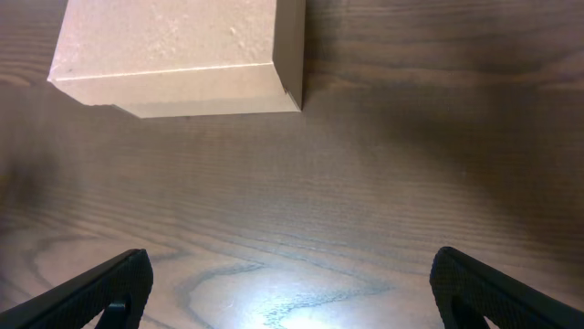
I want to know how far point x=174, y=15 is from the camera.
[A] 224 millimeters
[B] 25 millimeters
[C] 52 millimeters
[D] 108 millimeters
A
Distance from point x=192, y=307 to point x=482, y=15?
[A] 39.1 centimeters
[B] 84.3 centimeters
A
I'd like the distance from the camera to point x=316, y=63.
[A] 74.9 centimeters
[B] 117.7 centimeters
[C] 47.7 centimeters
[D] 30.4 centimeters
D
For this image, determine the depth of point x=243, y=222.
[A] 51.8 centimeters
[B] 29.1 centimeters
B
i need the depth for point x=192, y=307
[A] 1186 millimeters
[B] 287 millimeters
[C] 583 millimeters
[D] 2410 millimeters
B
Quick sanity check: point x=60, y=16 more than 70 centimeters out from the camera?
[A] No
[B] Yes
A
